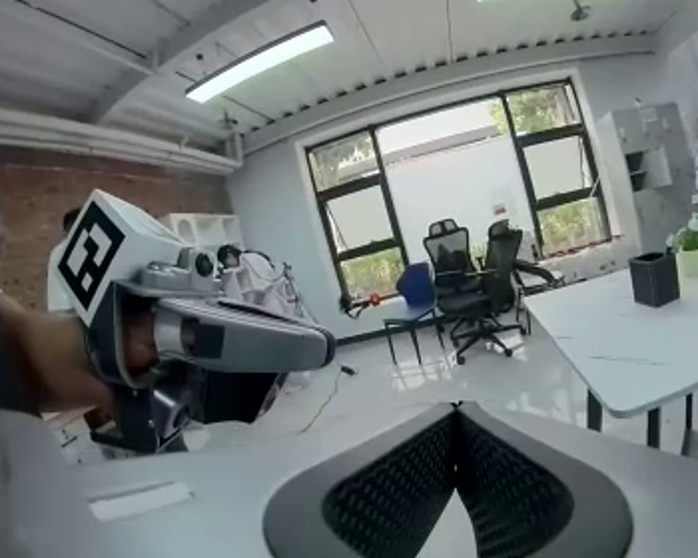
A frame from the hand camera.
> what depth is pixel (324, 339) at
186 mm
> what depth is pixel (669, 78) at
1819 mm
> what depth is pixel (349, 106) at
3308 mm
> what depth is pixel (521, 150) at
2962 mm
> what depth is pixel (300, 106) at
3432 mm
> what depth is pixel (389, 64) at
2755 mm
